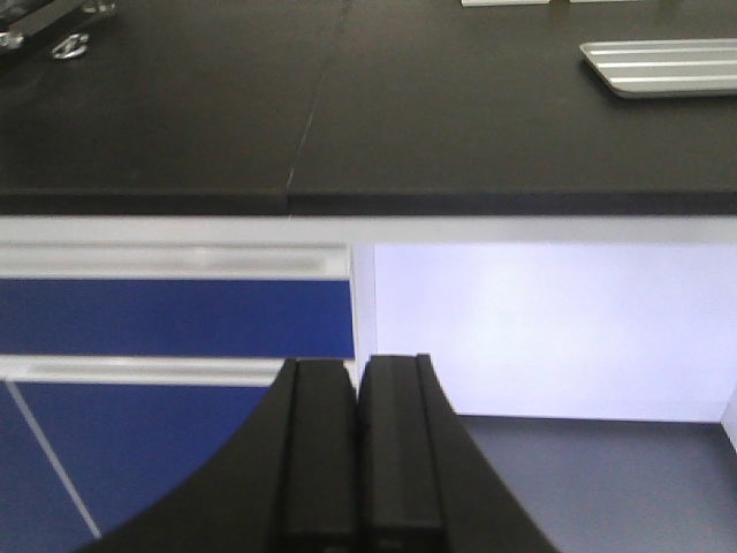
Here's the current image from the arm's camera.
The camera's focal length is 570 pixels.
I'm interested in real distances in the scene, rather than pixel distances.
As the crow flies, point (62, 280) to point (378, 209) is 31.4 centimeters.
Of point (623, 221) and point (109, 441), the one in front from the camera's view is point (623, 221).
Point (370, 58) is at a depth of 69.8 centimeters.
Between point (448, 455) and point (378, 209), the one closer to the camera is point (448, 455).
